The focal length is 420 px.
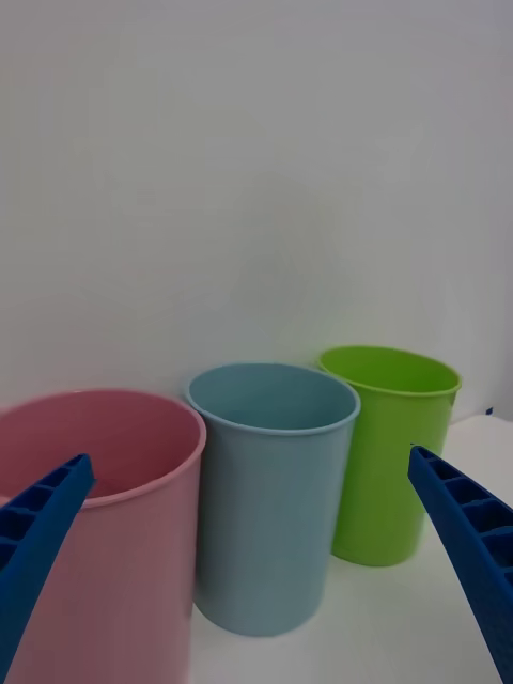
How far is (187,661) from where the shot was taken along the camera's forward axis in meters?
0.353

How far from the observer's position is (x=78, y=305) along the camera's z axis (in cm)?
37.1

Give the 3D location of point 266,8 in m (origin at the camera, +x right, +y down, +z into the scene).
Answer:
(0.011, -0.317, 0.392)

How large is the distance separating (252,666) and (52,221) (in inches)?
16.53

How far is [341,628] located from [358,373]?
0.297 m

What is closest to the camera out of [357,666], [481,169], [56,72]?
[56,72]

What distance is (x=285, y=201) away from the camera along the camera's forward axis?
18.25 inches

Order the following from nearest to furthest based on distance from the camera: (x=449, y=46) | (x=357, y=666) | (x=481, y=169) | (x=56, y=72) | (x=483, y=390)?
(x=56, y=72) → (x=357, y=666) → (x=449, y=46) → (x=481, y=169) → (x=483, y=390)

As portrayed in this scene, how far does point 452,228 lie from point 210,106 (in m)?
0.443

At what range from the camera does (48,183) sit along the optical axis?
0.332 m

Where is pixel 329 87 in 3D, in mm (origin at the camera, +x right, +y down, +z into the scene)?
(82, -281, 456)

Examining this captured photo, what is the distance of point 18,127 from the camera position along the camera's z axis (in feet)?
1.022

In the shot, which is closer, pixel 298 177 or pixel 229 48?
pixel 229 48

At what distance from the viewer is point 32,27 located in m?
0.300

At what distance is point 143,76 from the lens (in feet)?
1.149

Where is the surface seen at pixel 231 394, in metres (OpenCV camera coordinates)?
(-0.026, 0.056, 0.466)

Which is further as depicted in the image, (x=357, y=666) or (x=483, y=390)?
(x=483, y=390)

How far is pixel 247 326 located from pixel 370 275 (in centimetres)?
20.5

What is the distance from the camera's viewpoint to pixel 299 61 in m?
0.427

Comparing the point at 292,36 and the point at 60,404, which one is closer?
the point at 60,404

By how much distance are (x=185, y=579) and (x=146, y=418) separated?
136 mm

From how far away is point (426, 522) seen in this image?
1.854 ft

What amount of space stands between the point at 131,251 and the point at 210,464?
0.203 meters
